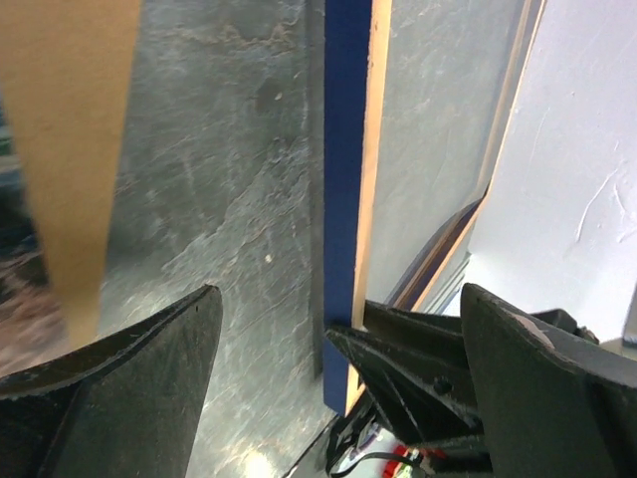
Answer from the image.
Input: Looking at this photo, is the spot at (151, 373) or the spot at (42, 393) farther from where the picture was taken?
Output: spot at (151, 373)
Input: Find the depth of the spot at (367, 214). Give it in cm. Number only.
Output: 21.1
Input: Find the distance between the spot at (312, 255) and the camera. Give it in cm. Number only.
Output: 23.9
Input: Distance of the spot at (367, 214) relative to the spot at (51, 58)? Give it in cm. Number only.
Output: 14.4
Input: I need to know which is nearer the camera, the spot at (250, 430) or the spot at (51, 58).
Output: spot at (51, 58)
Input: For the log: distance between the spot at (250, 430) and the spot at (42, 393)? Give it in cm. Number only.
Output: 21.5
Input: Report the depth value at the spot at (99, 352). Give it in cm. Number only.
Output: 9.1
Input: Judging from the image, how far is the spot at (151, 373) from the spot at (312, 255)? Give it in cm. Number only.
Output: 14.8
